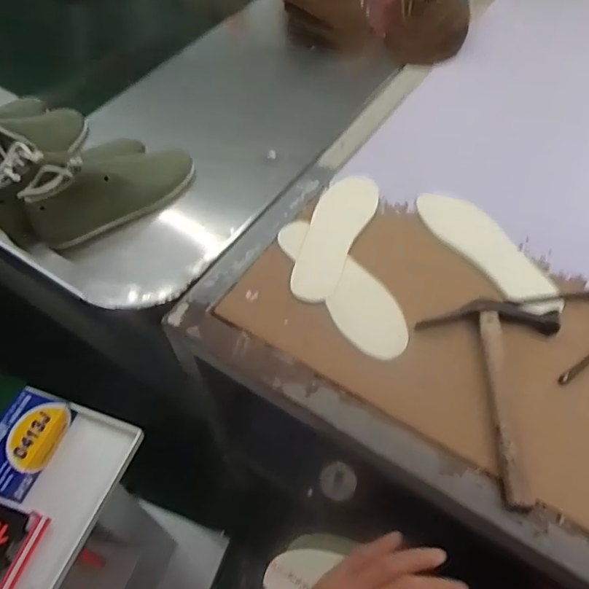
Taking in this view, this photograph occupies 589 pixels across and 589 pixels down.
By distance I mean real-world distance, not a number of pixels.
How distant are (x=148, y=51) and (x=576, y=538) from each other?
147.2cm

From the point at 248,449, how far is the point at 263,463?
42 mm

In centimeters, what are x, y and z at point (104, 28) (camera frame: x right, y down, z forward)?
(-51.7, -72.3, 136.1)

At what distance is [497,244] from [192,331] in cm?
41.1

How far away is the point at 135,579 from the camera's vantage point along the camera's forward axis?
2.782 feet

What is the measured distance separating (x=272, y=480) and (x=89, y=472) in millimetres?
509

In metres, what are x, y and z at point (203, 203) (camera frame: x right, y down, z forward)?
(-0.138, -0.137, 0.754)

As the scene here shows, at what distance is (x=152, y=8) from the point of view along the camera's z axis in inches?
53.68

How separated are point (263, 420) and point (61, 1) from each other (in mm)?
1169

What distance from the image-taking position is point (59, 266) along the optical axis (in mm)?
713

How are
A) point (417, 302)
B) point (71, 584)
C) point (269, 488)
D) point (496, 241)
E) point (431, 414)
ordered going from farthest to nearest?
point (269, 488) > point (71, 584) > point (496, 241) > point (417, 302) > point (431, 414)

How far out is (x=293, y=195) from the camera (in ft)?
2.372

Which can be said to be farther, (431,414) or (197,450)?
(197,450)

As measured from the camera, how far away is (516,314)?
1.882 feet

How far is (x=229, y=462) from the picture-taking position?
1.030 m

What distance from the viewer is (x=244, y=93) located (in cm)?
94.2

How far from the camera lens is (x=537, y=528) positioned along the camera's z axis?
45.4cm

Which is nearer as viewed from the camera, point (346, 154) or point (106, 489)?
point (106, 489)

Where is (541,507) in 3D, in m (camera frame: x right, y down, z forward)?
(0.229, 0.198, 0.463)

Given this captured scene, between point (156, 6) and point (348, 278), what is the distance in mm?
1153

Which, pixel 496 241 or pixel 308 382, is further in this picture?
pixel 496 241

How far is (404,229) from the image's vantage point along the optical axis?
675 mm

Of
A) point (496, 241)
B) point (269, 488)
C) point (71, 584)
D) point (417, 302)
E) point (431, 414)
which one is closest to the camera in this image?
point (431, 414)
